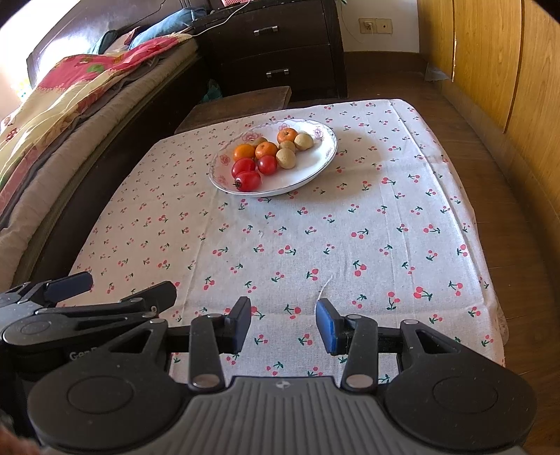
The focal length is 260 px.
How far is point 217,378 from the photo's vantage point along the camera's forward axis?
5.8 cm

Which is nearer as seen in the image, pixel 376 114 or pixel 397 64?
pixel 376 114

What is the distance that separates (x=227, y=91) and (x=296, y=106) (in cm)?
31.6

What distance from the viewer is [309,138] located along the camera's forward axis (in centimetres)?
36.6

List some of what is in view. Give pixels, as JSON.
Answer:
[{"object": "white flower-rimmed plate", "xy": [305, 171]}]

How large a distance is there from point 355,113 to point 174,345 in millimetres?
480

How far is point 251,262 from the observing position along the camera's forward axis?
0.29 metres

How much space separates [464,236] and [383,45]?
136.5 cm

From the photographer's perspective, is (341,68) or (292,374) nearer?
(292,374)

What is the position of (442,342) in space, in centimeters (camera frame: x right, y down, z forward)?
(5.2, 3.2, 6.8)

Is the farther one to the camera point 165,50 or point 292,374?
point 165,50

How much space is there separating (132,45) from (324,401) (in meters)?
1.43

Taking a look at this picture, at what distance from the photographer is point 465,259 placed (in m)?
0.22

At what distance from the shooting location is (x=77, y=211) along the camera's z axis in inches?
15.50

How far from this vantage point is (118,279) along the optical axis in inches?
12.42

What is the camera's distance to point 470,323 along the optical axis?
0.18m

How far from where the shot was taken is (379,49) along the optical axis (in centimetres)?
104.8

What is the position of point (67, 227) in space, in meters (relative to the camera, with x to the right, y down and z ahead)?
(-0.405, -0.030, 0.368)
